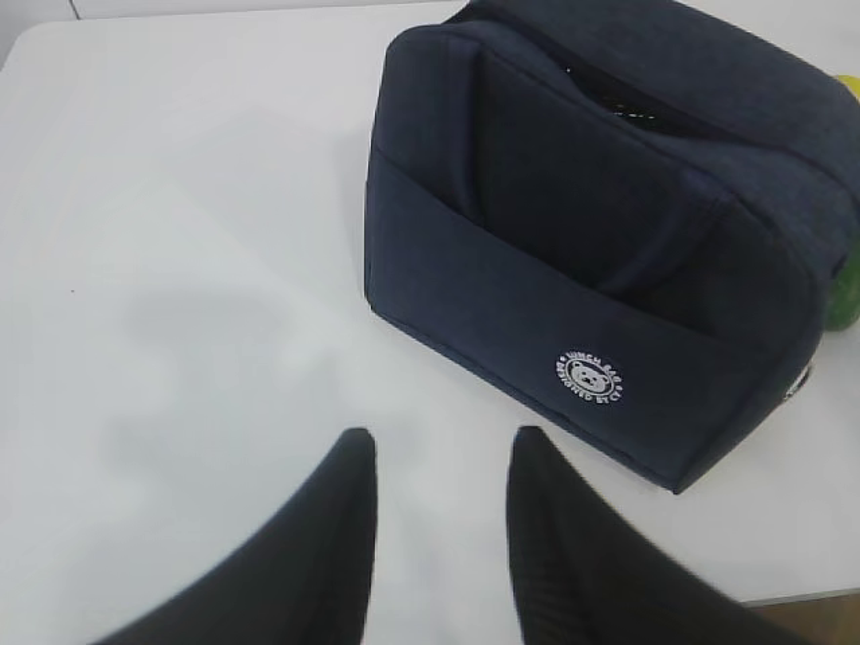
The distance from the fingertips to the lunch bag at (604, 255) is 92 millimeters.
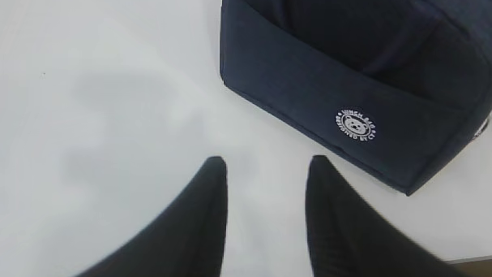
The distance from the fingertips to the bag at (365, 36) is 91 millimeters.
